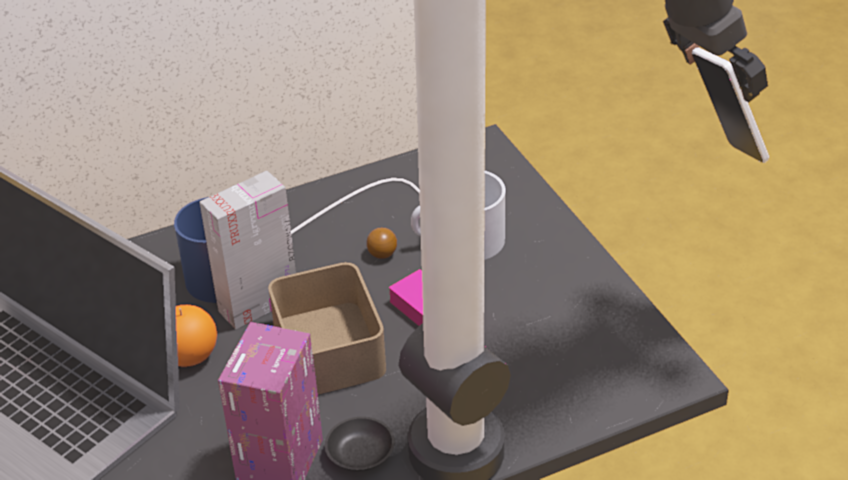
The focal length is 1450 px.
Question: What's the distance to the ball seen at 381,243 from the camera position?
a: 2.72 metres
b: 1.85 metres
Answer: b

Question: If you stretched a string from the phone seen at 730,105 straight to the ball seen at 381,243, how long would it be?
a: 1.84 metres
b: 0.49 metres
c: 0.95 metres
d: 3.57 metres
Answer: b

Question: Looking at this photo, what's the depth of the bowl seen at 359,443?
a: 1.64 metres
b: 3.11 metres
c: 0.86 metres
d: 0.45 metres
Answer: a

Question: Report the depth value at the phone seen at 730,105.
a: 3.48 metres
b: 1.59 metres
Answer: b

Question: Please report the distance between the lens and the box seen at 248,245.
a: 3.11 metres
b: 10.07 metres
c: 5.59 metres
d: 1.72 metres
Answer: d

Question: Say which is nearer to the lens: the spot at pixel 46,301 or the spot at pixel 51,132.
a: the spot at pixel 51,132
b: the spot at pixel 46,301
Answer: b

